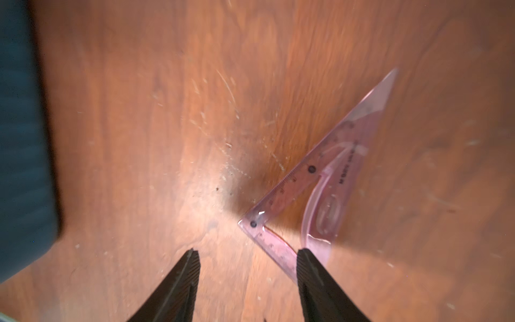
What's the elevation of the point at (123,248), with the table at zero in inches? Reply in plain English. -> Relative to the table, the height of the point at (123,248) is 0.0 inches.
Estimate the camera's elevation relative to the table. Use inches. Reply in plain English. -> The camera is 4.1 inches above the table.
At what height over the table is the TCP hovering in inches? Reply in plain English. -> The fingertips are 1.0 inches off the table.
